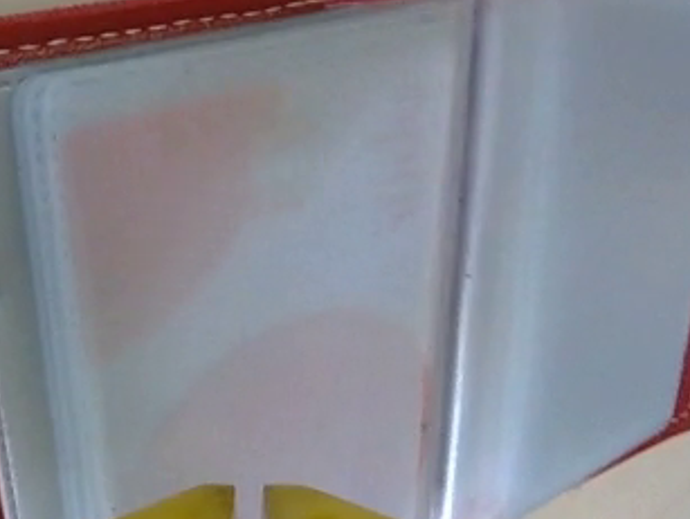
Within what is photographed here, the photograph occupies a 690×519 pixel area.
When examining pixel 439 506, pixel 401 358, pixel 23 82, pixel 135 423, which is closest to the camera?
pixel 23 82

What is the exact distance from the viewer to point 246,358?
110 mm

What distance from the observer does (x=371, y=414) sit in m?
0.132

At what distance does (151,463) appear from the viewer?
108mm

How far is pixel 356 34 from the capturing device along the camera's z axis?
0.105 m

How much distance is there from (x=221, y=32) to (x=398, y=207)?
0.036 metres

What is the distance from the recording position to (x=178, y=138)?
93 mm

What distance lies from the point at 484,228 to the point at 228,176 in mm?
47

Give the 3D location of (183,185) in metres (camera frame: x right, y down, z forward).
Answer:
(-0.018, -0.008, 0.096)

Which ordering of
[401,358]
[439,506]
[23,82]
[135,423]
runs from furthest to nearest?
[439,506] > [401,358] > [135,423] > [23,82]

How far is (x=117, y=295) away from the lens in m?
0.096

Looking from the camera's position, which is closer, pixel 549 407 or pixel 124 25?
pixel 124 25

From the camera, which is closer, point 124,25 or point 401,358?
point 124,25

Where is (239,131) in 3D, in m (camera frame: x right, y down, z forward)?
(-0.012, -0.014, 0.098)

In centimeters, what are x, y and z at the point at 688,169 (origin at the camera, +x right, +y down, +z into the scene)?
(6.0, -1.6, 16.3)

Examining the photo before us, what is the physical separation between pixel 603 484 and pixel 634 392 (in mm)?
37

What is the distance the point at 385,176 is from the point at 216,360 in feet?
0.106

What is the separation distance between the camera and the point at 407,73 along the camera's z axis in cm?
11.3

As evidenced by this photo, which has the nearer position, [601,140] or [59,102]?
[59,102]

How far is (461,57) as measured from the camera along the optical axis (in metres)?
0.118

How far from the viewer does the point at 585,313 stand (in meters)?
0.157

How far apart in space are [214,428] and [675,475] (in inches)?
6.06

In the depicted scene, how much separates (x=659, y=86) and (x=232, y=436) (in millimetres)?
90
